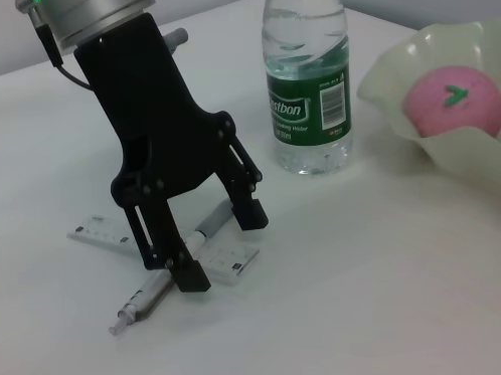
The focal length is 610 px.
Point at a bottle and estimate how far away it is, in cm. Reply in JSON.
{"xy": [305, 40], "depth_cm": 40.9}
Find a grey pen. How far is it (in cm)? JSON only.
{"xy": [137, 310], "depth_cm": 36.7}
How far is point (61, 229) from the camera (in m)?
0.47
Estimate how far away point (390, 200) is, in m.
0.42
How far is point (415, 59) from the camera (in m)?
0.50
